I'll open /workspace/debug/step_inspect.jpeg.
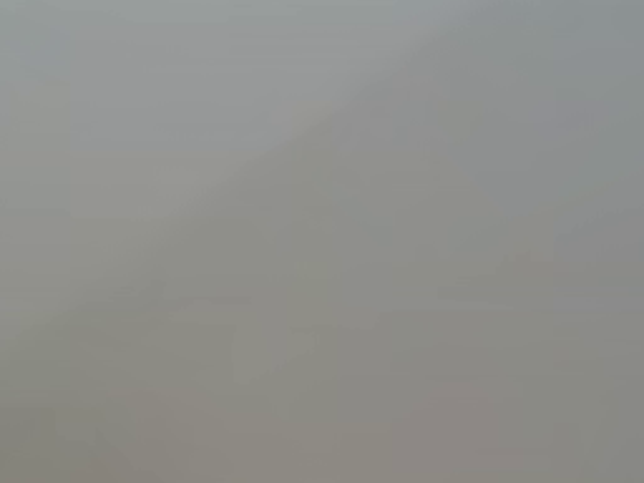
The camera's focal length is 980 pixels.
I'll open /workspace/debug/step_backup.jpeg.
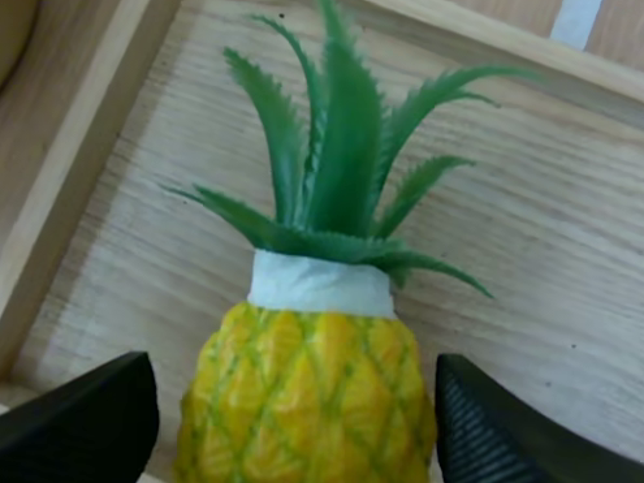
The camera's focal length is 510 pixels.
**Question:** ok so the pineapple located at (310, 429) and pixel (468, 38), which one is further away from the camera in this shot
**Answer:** Pixel (468, 38)

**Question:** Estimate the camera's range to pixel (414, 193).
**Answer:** 121 millimetres

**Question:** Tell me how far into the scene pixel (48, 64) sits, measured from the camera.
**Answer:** 181 millimetres

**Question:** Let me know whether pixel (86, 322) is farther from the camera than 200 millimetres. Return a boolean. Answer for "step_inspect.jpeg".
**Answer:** True

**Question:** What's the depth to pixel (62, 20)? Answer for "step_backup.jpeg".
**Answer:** 182 millimetres

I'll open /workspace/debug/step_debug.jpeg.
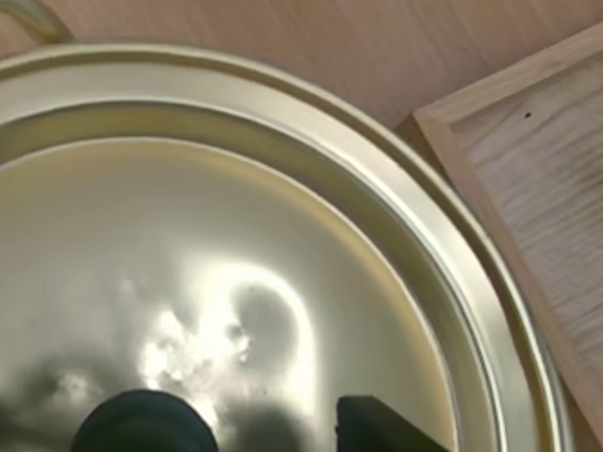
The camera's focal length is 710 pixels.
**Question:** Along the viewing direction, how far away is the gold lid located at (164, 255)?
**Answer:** 144 millimetres

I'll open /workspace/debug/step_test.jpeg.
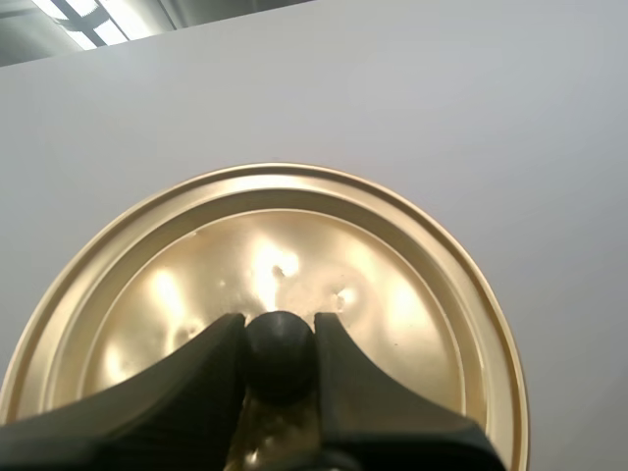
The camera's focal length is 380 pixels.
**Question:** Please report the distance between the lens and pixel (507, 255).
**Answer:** 391 millimetres

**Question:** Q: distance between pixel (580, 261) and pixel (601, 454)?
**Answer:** 207 millimetres

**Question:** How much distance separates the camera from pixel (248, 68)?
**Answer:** 426 millimetres

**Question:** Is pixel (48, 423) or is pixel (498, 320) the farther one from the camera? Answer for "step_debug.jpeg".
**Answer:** Pixel (498, 320)

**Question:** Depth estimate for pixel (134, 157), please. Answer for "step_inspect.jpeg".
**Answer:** 387 millimetres

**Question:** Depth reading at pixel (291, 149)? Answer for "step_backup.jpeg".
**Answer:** 110 millimetres

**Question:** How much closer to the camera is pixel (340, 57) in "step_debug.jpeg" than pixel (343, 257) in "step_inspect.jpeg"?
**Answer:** 165 millimetres

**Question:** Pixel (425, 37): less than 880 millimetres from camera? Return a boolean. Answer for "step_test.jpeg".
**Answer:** True

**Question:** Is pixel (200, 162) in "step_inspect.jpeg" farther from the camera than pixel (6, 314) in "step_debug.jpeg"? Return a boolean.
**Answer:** True

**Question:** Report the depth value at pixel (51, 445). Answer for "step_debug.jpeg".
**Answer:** 130 millimetres

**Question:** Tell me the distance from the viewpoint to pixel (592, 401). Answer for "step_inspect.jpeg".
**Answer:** 431 millimetres

